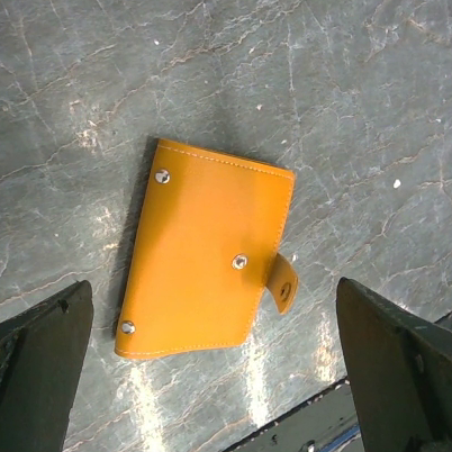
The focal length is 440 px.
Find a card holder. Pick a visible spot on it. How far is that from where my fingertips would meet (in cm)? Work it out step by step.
Where the fingertips would meet: pixel (213, 292), depth ≈ 14.9 cm
Card holder: pixel (206, 258), depth ≈ 21.9 cm
Forward = object depth − fingertip depth = 21.9 − 14.9 = 7.0 cm
Right of the fingertips ≈ -0.4 cm
Down from the fingertips ≈ -0.8 cm
Total distance = √(forward² + right² + down²) = √(7.0² + (-0.4)² + (-0.8)²) = 7.1 cm
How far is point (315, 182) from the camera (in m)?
0.264
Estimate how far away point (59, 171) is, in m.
0.181
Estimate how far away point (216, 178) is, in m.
0.205
